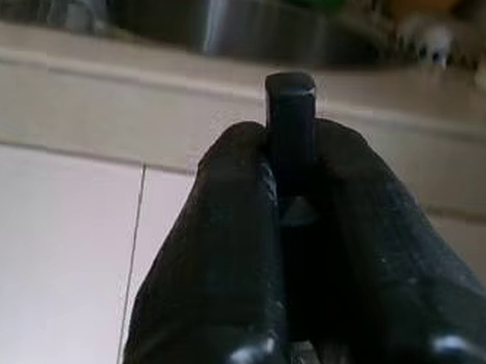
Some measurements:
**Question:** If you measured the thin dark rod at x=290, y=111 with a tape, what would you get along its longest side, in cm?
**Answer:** roughly 1.7 cm

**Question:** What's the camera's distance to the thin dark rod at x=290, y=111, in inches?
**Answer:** roughly 3.2 in

